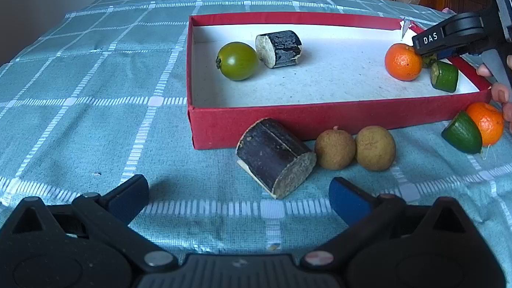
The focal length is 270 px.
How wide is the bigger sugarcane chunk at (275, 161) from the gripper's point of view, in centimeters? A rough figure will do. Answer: Roughly 4 cm
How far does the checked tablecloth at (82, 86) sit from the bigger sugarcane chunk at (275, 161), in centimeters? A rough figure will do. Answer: Roughly 21 cm
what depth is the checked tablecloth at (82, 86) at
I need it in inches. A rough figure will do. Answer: Roughly 10 in
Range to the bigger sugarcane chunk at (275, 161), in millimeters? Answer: Roughly 132 mm
